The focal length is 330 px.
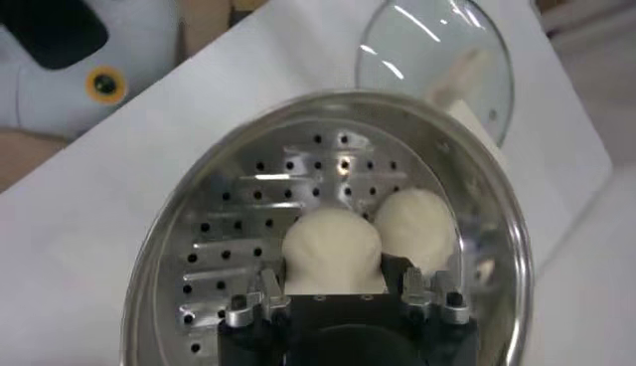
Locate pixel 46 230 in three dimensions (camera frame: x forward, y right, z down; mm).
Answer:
(338, -286, 43)

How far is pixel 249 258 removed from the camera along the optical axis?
264 millimetres

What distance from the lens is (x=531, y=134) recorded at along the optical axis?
56.0 centimetres

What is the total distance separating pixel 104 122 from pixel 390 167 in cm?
31.0

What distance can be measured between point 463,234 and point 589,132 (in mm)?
498

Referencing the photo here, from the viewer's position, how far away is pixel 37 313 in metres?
0.336

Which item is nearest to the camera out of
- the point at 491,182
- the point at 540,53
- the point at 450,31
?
the point at 491,182

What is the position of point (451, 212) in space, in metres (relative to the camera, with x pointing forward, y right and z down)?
(0.311, 0.125, 0.022)

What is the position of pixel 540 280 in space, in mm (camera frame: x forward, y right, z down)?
(558, 378, 158)

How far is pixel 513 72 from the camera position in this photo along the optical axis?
0.548 meters

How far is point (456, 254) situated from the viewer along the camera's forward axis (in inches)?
12.24

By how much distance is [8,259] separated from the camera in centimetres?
32.8

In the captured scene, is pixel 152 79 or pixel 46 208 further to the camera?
pixel 152 79

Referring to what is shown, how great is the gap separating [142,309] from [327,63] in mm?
362

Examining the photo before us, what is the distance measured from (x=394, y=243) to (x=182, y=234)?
16.8 centimetres

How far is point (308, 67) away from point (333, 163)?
0.672 feet

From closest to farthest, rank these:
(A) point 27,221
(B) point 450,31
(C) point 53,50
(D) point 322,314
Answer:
1. (D) point 322,314
2. (A) point 27,221
3. (B) point 450,31
4. (C) point 53,50

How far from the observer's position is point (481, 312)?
302 mm

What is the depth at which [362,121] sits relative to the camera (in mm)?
286

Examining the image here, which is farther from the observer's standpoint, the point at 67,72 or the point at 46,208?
the point at 67,72

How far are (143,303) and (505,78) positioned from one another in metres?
0.597

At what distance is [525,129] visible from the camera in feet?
1.820
